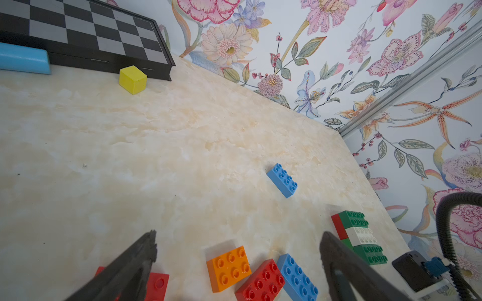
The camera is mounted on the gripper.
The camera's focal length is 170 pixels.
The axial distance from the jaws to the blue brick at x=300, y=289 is 0.06 m.
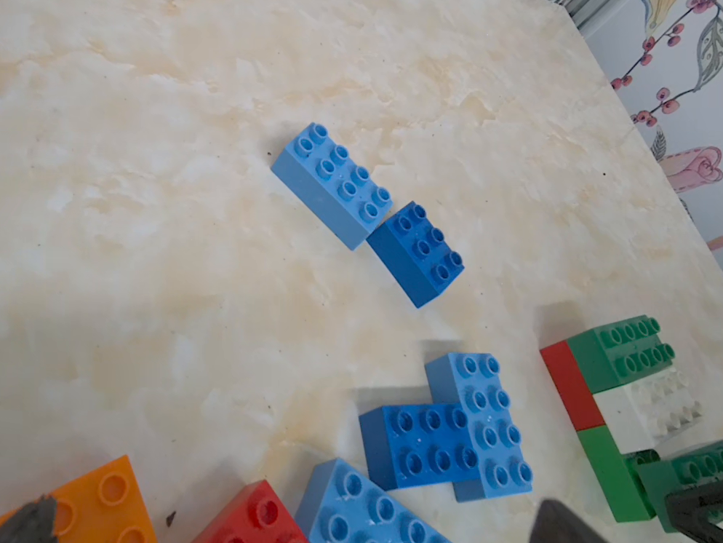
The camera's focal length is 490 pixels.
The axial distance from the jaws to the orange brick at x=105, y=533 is 0.03 m.
